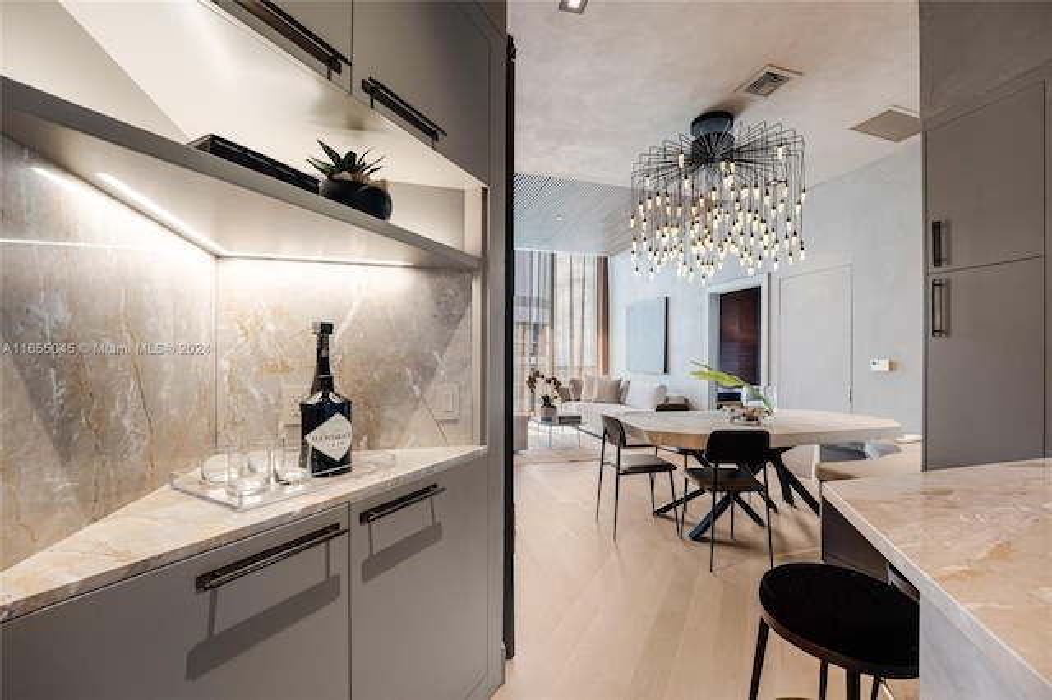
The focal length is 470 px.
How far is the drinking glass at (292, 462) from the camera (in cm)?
117.3
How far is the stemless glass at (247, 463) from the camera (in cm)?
107.5
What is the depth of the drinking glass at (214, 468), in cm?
109.7
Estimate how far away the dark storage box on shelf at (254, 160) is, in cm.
97.2
